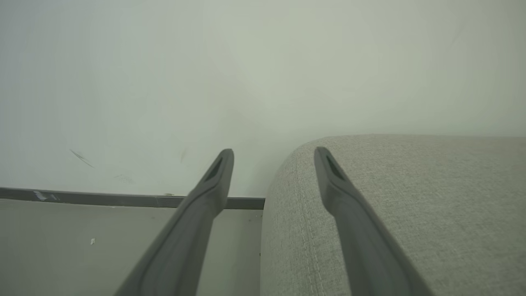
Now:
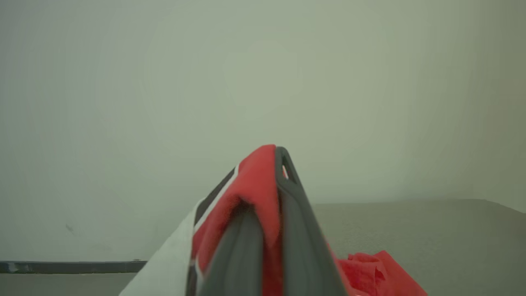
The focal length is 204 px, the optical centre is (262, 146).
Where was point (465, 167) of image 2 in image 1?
out of view
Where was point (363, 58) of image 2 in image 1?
out of view
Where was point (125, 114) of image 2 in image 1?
out of view
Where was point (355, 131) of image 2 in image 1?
out of view
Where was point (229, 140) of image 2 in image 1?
[302, 17]
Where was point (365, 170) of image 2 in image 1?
out of view
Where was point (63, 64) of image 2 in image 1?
out of view
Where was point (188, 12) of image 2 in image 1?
out of view
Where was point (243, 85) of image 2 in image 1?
out of view
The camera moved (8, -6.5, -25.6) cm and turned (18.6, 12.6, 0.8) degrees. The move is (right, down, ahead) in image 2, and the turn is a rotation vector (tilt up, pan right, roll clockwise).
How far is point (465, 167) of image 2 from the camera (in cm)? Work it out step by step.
Match in image 1: out of view, so can't triangulate
Estimated depth ≈ 79.3 cm
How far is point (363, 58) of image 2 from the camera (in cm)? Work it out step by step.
Match in image 1: out of view, so can't triangulate
Estimated depth ≈ 58.0 cm
